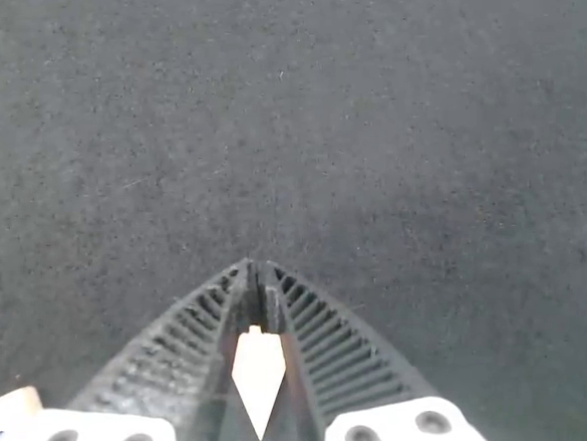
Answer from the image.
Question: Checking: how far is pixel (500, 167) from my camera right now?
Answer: Approx. 0.176 m.

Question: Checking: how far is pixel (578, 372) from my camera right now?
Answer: Approx. 0.160 m.

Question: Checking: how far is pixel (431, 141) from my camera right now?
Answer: Approx. 0.179 m.

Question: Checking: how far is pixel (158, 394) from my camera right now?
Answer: Approx. 0.083 m.

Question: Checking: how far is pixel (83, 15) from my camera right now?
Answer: Approx. 0.193 m.

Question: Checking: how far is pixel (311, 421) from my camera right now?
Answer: Approx. 0.082 m.

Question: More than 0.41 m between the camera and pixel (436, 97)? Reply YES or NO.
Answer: NO.

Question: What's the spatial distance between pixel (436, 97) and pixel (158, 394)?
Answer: Approx. 0.152 m.

